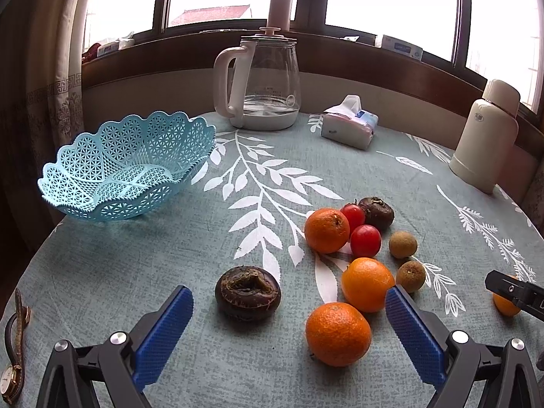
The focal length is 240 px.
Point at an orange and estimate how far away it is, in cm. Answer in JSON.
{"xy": [338, 334], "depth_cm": 11.4}
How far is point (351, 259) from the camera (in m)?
0.204
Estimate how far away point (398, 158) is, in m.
0.399
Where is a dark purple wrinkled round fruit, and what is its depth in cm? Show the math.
Position in the image: (247, 292)
Endpoints: (215, 293), (281, 293)
Span in pixels = 281 − 215 = 66 px
True span ≈ 4.3 cm
Distance = focal length × true span / span in pixels = 240 × 4.3 / 66 = 15.6 cm
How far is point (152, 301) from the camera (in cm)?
14.3
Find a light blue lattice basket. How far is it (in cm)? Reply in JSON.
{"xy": [119, 171], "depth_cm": 25.4}
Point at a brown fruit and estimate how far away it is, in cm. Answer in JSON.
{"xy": [410, 275], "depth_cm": 17.0}
